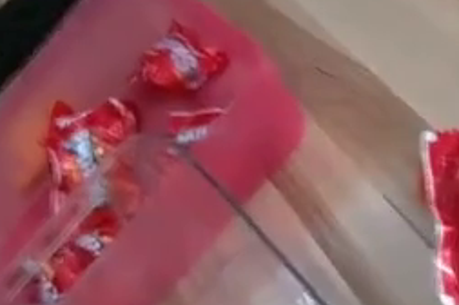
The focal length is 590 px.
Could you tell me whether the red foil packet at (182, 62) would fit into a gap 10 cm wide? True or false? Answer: true
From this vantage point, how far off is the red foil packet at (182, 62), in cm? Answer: Maybe 40.2 cm.
